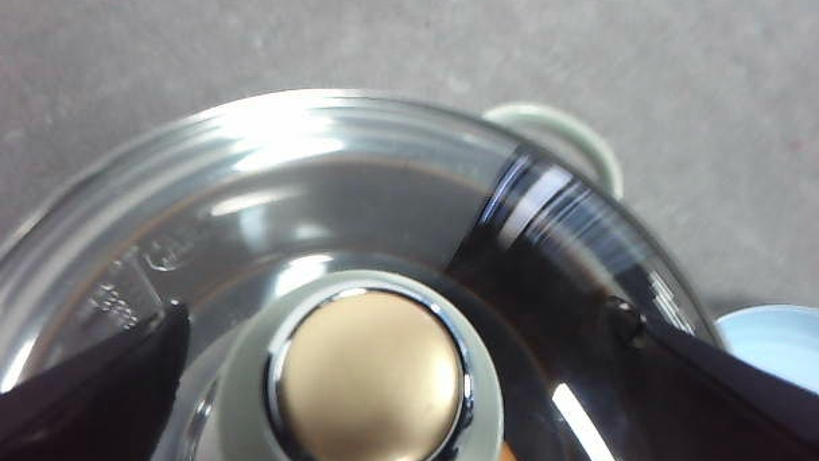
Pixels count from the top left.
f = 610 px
the lid at x=392, y=256 lateral displacement from the jaws	2mm left.
the lid at x=392, y=256 approach depth from fingertips	114mm.
